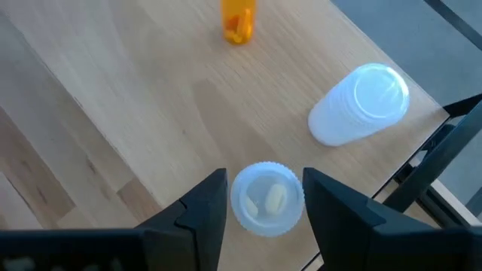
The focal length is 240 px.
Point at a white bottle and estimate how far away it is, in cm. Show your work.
Location: (364, 105)
Edge pixels: (344, 78), (370, 134)
Apparent size = sqrt((370 - 344)**2 + (134 - 78)**2) = 62 px
True size ~ 3.2 cm
Depth = focal length * true size / apparent size = 240 * 3.2 / 62 = 12.4 cm
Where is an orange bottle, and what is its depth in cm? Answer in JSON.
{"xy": [243, 21], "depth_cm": 16.4}
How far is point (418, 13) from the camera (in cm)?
135.0
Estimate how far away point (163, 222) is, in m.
0.060
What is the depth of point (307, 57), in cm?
18.4
